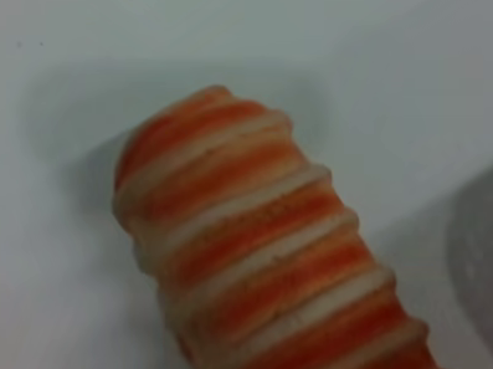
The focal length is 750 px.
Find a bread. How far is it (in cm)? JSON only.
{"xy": [287, 319], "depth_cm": 19.7}
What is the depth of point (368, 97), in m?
0.266
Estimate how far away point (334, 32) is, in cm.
27.6
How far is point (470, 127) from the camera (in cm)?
25.8
